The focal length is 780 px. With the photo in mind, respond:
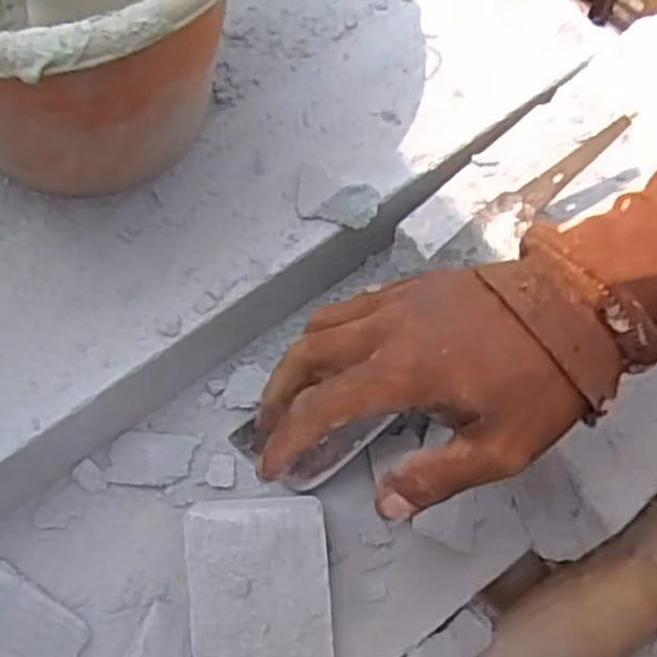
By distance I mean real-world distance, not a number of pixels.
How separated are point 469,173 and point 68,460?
302 millimetres

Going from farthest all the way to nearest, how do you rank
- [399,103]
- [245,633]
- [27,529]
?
[399,103], [27,529], [245,633]

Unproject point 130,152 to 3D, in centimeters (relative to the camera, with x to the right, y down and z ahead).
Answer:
(-11.2, -9.9, 43.5)

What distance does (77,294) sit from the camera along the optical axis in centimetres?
44.4

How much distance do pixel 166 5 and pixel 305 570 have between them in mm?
276

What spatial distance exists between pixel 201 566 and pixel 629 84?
15.75 inches

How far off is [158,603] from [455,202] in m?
0.292

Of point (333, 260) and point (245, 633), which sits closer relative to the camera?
point (245, 633)

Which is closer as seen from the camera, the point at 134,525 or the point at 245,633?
the point at 245,633

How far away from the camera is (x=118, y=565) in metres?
0.443

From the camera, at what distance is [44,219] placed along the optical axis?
46.3 centimetres

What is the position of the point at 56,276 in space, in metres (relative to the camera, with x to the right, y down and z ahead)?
(-0.161, -0.031, 0.447)

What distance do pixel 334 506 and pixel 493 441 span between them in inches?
7.05

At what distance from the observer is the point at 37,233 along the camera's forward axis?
460mm

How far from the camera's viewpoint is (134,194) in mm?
470

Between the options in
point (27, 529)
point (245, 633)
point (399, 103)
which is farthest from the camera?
point (399, 103)

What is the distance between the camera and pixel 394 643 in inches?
17.23

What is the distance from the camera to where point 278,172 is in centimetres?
48.6

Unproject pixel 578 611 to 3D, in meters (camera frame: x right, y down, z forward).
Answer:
(0.145, 0.168, 0.477)

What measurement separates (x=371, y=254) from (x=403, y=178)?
0.067 metres

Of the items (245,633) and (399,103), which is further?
(399,103)

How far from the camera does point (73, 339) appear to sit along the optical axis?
0.429 meters

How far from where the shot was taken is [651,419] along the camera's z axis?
0.423 m
